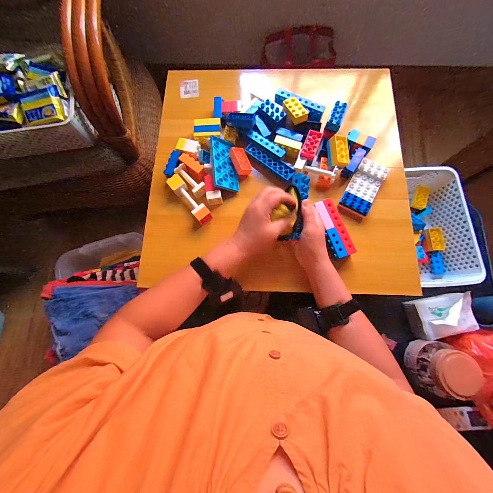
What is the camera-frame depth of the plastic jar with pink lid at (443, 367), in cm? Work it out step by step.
Edge pixels: (404, 350), (481, 388)
Physical size across the view ≈ 20.0 cm
Size in pixels = sqrt((481 - 404)^2 + (388 - 350)^2) = 86 px
Focal length ≈ 230 px
Distance = focal length * physical size / size in pixels = 230 * 20.0 / 86 = 53.5 cm
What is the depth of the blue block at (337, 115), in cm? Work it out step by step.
Edge pixels: (342, 102), (330, 132)
Physical size across the view ≈ 7.4 cm
Size in pixels = sqrt((342 - 330)^2 + (132 - 102)^2) = 32 px
Distance = focal length * physical size / size in pixels = 230 * 7.4 / 32 = 53.2 cm
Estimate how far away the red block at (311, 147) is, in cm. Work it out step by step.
Edge pixels: (316, 131), (305, 160)
Physical size across the view ≈ 7.1 cm
Size in pixels = sqrt((316 - 305)^2 + (160 - 131)^2) = 31 px
Distance = focal length * physical size / size in pixels = 230 * 7.1 / 31 = 52.7 cm
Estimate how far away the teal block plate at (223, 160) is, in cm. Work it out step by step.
Edge pixels: (219, 137), (227, 191)
Physical size across the view ≈ 12.4 cm
Size in pixels = sqrt((227 - 219)^2 + (191 - 137)^2) = 55 px
Distance = focal length * physical size / size in pixels = 230 * 12.4 / 55 = 51.9 cm
